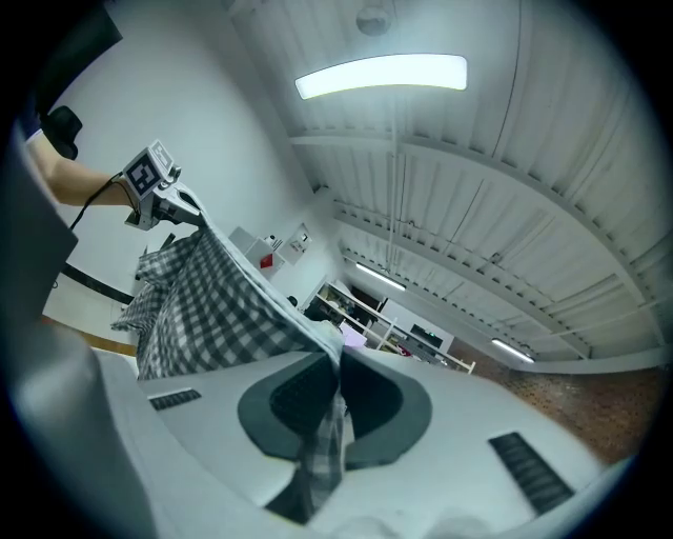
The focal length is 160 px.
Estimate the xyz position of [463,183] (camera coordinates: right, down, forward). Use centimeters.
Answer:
(111.8, -76.5, 110.1)

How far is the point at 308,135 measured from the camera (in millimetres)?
1486

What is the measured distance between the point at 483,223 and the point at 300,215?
2317 millimetres

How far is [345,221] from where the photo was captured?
2734 mm

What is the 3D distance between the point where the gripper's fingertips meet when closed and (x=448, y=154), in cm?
142.3

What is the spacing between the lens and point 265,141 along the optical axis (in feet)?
4.750

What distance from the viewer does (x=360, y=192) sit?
6.905 feet

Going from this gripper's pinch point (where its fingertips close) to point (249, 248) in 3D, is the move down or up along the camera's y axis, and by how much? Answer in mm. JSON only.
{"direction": "up", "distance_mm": 252}

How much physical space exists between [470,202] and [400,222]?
1.008m

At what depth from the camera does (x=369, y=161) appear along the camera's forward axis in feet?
5.140

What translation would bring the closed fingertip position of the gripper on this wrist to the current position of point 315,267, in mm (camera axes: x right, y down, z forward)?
(-494, -73, 3359)

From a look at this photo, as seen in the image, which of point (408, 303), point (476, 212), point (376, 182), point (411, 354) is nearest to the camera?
point (476, 212)

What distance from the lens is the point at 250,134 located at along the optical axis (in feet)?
4.187

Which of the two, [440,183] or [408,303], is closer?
[440,183]

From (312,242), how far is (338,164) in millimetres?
1315

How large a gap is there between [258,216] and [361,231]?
63.13 inches

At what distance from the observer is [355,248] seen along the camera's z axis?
391.0 centimetres

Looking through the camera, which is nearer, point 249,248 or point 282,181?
point 249,248

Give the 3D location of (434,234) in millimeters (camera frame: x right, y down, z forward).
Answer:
(1253, -451, 1854)

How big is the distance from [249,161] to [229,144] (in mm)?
295

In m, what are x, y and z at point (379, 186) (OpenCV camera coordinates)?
(0.505, -1.024, 1.815)

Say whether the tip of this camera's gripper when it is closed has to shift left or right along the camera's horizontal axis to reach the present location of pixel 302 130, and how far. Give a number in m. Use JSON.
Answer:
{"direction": "left", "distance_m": 0.459}

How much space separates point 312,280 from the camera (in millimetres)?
3589

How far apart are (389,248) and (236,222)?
2.153 meters

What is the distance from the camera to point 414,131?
99.5cm

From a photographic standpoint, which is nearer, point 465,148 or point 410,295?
point 465,148

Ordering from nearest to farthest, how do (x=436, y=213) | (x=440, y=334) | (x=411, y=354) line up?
(x=436, y=213)
(x=411, y=354)
(x=440, y=334)
